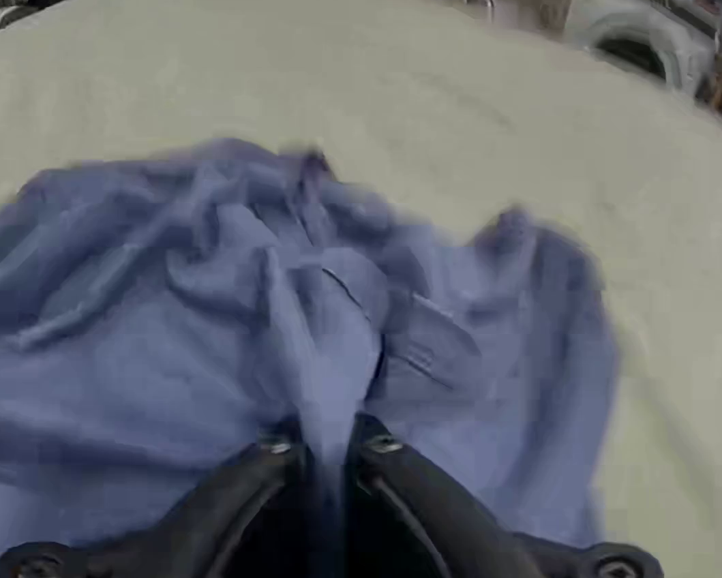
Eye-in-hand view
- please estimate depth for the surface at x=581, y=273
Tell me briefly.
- Roughly 15.2 cm from the viewpoint.
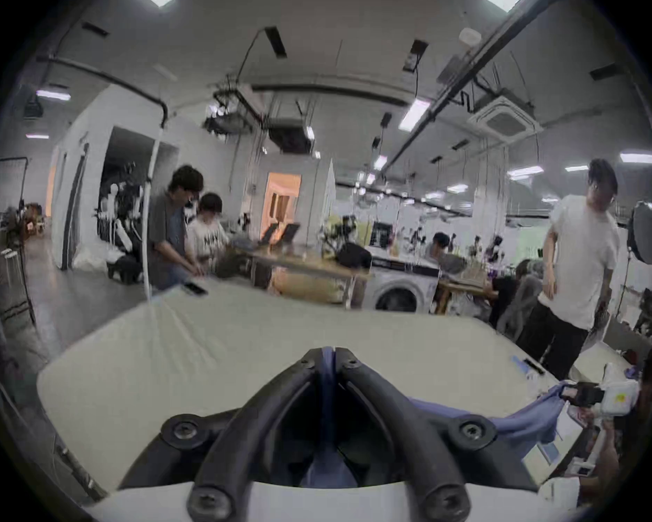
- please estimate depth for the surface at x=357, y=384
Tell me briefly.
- Roughly 7.1 cm from the viewpoint.
